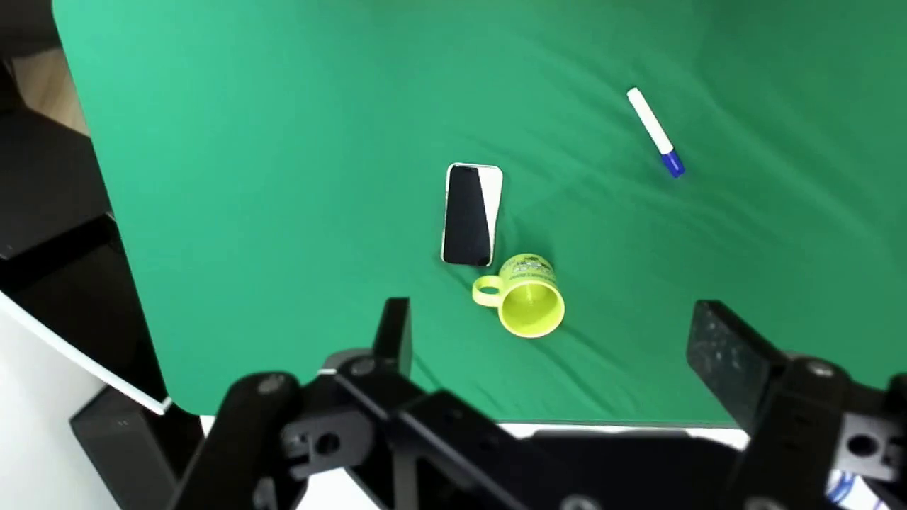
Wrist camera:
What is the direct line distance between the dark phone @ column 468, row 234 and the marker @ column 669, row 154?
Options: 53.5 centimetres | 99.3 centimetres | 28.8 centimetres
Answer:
28.8 centimetres
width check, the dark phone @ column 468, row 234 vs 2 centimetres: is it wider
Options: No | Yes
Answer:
Yes
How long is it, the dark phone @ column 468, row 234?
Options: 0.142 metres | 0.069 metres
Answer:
0.142 metres
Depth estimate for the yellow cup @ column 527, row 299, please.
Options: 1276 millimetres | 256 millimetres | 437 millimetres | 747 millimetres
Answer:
747 millimetres
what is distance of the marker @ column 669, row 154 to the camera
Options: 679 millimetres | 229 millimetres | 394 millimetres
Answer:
679 millimetres
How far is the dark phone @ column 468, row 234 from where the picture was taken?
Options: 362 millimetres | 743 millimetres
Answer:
743 millimetres
